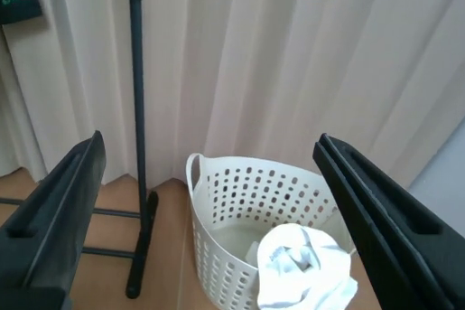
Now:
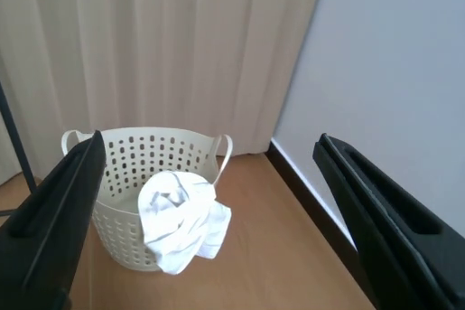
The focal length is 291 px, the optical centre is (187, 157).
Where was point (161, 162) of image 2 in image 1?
[273, 199]
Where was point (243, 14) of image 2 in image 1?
[412, 52]
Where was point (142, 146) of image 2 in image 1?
[258, 179]
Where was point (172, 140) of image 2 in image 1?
[293, 180]
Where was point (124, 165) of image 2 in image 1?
[233, 194]
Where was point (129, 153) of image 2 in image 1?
[242, 183]
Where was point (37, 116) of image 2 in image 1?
[159, 125]
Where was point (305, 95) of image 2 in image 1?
out of view
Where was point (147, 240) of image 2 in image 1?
[261, 302]
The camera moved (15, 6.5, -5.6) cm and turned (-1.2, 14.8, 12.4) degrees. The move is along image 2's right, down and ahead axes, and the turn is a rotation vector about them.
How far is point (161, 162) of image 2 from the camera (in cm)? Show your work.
In image 1: (273, 199)
Lens distortion: small
With the camera's turn undone = (273, 199) rotated by (1.2, -14.8, -12.4) degrees = (202, 180)
Parallax in x = 202 - 161 = 41 px
Pixels from centre = 202 - 187 = 15 px
Depth = (focal length * move right - pixels from centre * move ahead) / parallax = (291 * 15 - 15 * (-5.6)) / 41 = (4365 - (-84)) / 41 = 4449 / 41 = 108.5 cm
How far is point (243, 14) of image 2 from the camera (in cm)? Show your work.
In image 1: (412, 52)
Lens distortion: too large to triangulate
Depth ~ 101.5 cm
